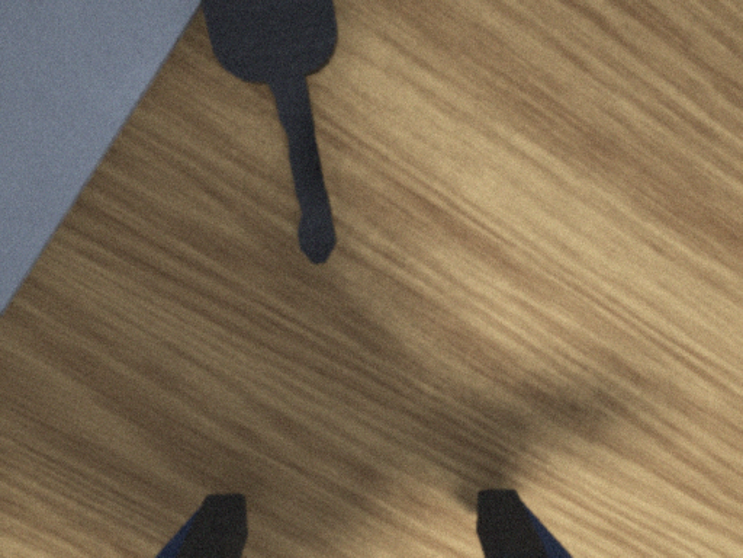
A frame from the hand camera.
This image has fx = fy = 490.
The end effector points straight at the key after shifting 1 cm left and 8 cm up.
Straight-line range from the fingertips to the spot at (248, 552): 3 cm.
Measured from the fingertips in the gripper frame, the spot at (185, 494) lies 4 cm left, 0 cm up and 1 cm forward.
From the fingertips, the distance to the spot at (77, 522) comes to 6 cm.
